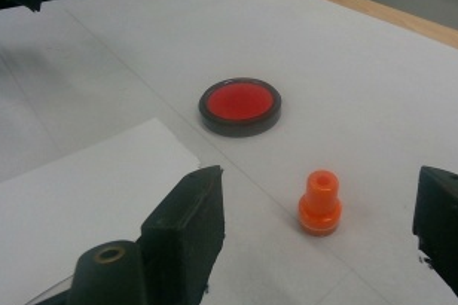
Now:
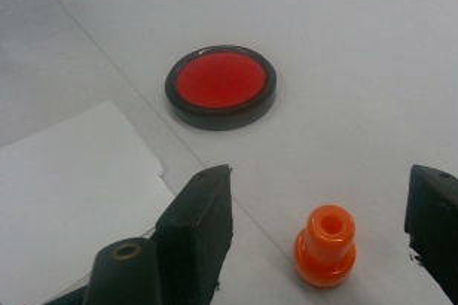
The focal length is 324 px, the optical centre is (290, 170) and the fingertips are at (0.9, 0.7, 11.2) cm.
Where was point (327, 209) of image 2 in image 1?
[320, 172]
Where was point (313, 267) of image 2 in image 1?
[311, 214]
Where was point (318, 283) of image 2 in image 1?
[316, 228]
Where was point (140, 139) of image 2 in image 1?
[180, 143]
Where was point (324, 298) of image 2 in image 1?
[321, 241]
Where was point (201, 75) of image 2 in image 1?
[225, 98]
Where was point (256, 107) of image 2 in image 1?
[266, 120]
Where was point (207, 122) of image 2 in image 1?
[230, 130]
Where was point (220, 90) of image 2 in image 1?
[240, 108]
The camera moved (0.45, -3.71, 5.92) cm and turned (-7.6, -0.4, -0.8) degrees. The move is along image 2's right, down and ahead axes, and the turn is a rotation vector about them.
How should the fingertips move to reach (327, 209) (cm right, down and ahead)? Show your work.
Same point in image 1: (320, 172)
Lens distortion: small
With the camera's turn undone = (320, 172) rotated by (7.6, 0.4, 0.8) degrees = (323, 129)
Shift in y = 129 - 209 = -80 px
Pixels from centre = 129 - 170 = -41 px
Depth = (focal length × move down - pixels from centre × move ahead) / shift = (324 × (-3.71) - (-41) × 5.92) / (-80) = (-1202.04 - (-242.72)) / (-80) = -959.32 / (-80) = 12.0 cm
Right of the camera = (x - centre x) × depth / focal length = (327 - 290) × 12.0 / 324 = 1.4 cm
Down from the camera = (y - centre y) × depth / focal length = (209 - 170) × 12.0 / 324 = 1.4 cm
Offset = (right, down, depth) - fingertips = (1.4, 1.4, 12.0) - (0.9, 0.7, 11.2) = (0.5, 0.7, 0.8) cm
Between the fingers? yes
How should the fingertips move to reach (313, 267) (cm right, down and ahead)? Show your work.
Same point in image 1: (311, 214)
Lens distortion: small
With the camera's turn undone = (311, 214) rotated by (7.6, 0.4, 0.8) degrees = (313, 171)
Shift in y = 171 - 267 = -96 px
Pixels from centre = 171 - 170 = 1 px
Depth = (focal length × move down - pixels from centre × move ahead) / shift = (324 × (-3.71) - 1 × 5.92) / (-96) = (-1202.04 - 5.92) / (-96) = -1207.96 / (-96) = 12.6 cm
Right of the camera = (x - centre x) × depth / focal length = (313 - 290) × 12.6 / 324 = 0.9 cm
Down from the camera = (y - centre y) × depth / focal length = (267 - 170) × 12.6 / 324 = 3.8 cm
Offset = (right, down, depth) - fingertips = (0.9, 3.8, 12.6) - (0.9, 0.7, 11.2) = (0.0, 3.1, 1.4) cm
Between the fingers? no
